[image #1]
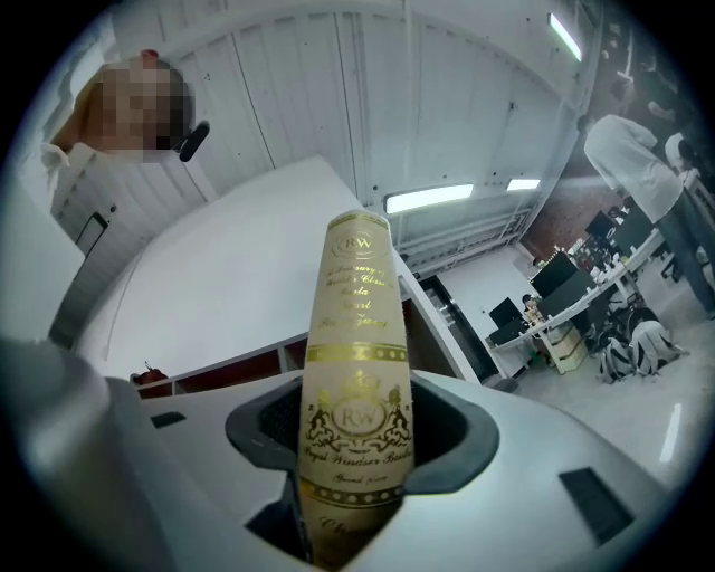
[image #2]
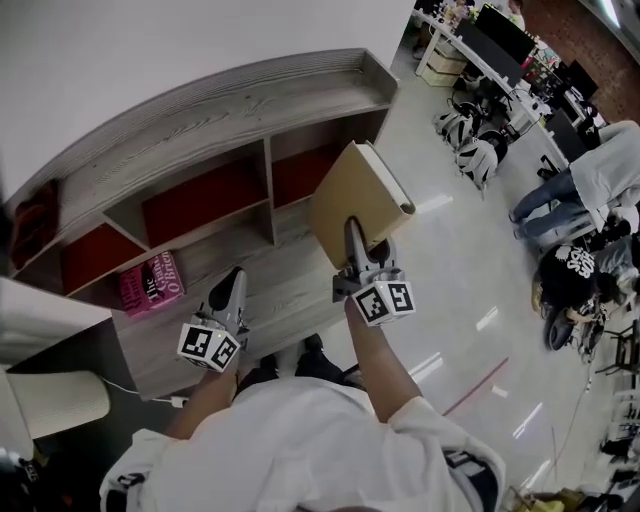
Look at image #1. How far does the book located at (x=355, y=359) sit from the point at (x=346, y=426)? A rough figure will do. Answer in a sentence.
From the point at (x=346, y=426) to the book located at (x=355, y=359) it is 1in.
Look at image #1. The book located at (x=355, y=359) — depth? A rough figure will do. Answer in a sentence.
The book located at (x=355, y=359) is at a depth of 3in.
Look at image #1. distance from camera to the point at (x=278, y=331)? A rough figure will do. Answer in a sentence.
The point at (x=278, y=331) lies at roughly 17in from the camera.
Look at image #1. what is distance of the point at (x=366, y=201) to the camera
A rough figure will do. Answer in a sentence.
The distance between the camera and the point at (x=366, y=201) comes out to 73in.
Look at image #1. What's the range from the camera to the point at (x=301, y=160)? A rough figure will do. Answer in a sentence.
The distance between the camera and the point at (x=301, y=160) comes out to 49in.
